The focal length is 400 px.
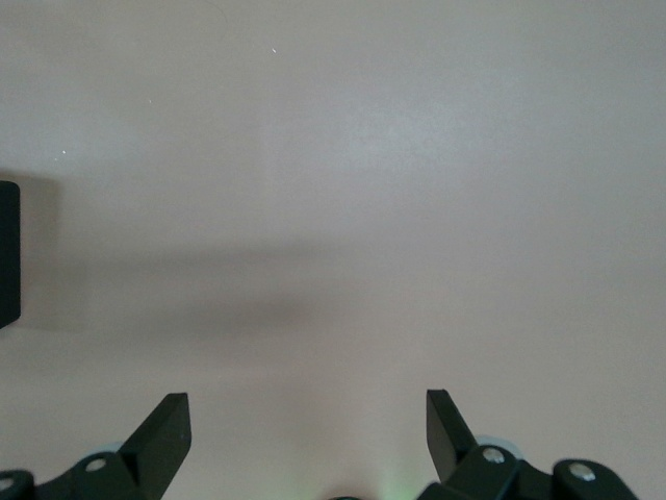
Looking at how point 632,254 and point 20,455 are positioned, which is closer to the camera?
point 632,254

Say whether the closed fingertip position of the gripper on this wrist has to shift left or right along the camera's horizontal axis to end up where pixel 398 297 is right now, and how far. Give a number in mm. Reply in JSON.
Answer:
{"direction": "right", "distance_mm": 109}

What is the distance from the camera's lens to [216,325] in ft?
2.138

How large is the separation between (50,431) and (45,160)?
458mm

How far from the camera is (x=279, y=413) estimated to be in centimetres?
67.4

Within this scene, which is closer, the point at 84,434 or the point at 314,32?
the point at 314,32

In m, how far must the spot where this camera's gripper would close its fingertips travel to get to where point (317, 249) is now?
0.469

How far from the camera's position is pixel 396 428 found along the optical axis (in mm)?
675

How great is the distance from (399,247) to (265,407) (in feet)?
1.139

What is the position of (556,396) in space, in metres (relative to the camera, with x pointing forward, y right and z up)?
(0.660, 0.365, -0.239)

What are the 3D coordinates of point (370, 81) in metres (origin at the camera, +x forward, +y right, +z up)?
(0.586, 0.052, 0.248)

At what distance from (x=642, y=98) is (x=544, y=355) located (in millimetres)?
412

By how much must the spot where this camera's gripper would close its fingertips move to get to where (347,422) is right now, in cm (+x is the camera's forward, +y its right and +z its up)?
(51.1, 3.0, -22.7)

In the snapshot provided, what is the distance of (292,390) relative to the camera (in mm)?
667

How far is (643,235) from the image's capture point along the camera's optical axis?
2.015 feet

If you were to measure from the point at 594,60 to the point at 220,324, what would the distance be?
689mm

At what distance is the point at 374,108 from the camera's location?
0.592 m

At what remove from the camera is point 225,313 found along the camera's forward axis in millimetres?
648

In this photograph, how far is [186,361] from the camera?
663 mm

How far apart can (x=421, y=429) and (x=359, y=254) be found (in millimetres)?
317

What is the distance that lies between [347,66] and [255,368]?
0.491 metres

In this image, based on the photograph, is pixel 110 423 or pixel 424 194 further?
pixel 110 423

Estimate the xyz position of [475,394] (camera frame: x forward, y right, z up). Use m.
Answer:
(0.662, 0.230, -0.235)

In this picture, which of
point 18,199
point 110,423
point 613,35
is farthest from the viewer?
point 110,423

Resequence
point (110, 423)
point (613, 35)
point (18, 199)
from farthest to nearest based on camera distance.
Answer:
point (110, 423)
point (18, 199)
point (613, 35)

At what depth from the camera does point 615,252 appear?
0.619 meters

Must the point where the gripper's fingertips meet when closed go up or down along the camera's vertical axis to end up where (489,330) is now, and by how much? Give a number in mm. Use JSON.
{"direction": "down", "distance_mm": 67}
